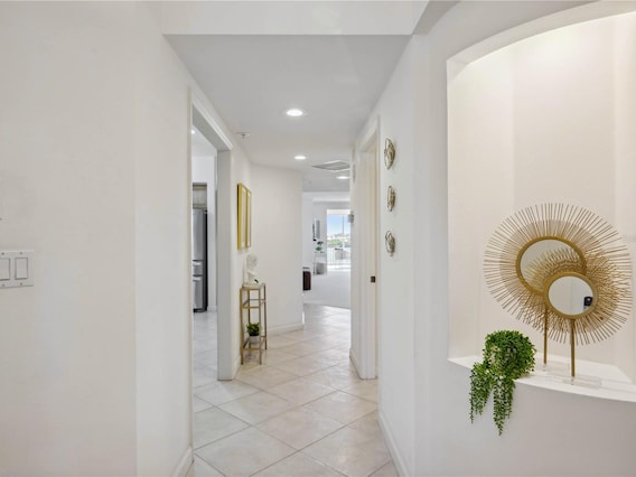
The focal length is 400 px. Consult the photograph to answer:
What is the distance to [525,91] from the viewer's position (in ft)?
6.06

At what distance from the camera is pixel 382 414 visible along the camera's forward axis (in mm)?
2721

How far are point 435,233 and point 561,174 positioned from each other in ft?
1.91

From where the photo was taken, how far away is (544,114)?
5.93 ft

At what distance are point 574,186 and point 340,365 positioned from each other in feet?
9.57

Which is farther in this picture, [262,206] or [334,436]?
[262,206]

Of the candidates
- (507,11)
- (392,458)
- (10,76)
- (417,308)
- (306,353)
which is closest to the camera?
(10,76)

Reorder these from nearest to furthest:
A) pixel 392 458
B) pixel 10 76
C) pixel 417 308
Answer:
1. pixel 10 76
2. pixel 417 308
3. pixel 392 458

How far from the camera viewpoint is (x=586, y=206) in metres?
1.73

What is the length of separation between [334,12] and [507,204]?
1.19m

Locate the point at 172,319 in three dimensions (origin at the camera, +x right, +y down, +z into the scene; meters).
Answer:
(-0.74, 0.41, 2.03)

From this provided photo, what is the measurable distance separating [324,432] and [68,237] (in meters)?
2.03

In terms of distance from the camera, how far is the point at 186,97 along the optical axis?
2209 millimetres

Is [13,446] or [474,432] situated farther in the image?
[474,432]

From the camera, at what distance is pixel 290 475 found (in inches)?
87.3

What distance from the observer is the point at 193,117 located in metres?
2.61

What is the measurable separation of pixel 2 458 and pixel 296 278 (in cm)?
442

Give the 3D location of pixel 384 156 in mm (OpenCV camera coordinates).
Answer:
(416, -516, 2550)

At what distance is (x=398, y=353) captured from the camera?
2313 millimetres

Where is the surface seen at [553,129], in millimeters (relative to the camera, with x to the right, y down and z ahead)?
(1022, -474, 1792)

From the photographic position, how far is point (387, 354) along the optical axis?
2563mm

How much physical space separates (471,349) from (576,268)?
547 mm

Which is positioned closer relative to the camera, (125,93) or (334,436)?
(125,93)
